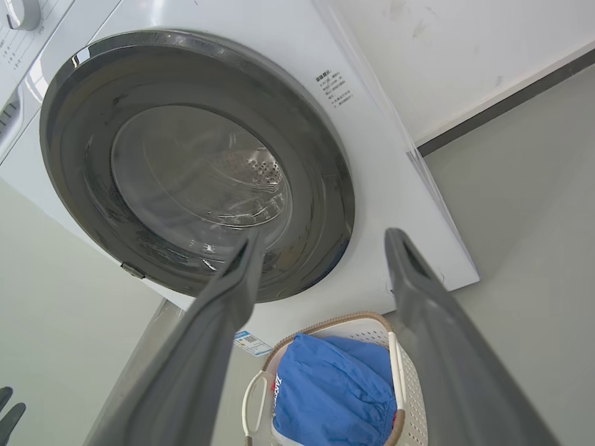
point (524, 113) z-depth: 87 cm
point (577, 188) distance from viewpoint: 61 cm
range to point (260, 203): 58 cm
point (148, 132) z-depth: 49 cm
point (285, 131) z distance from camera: 40 cm
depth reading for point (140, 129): 48 cm
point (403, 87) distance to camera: 93 cm
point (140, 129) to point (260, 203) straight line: 22 cm
